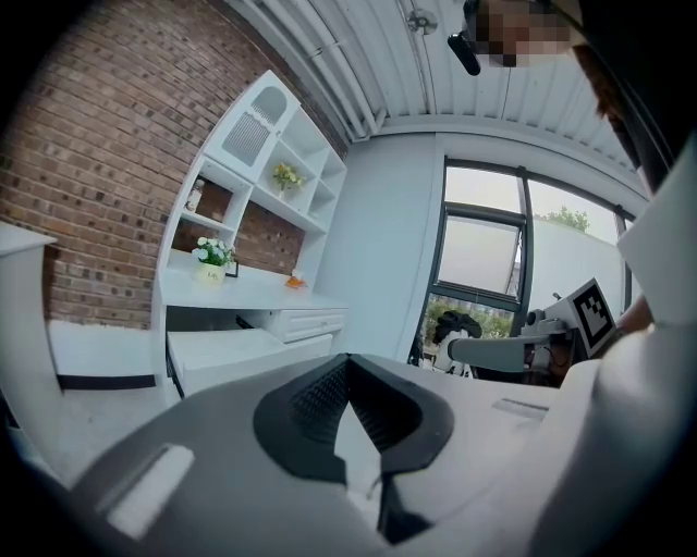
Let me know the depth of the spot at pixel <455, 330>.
About 114.0 cm from the camera.

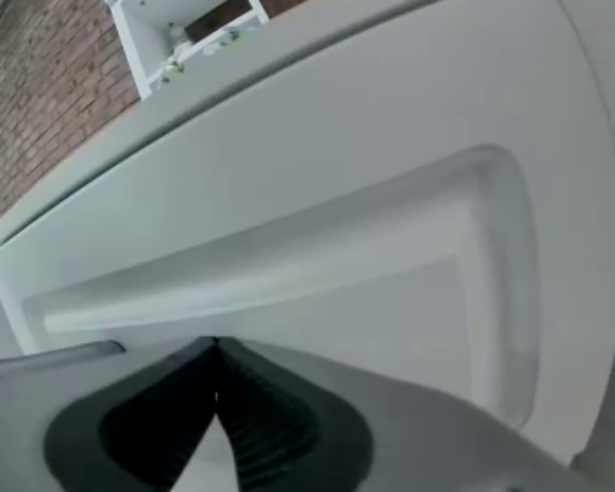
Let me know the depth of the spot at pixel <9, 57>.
About 60.3 cm from the camera.

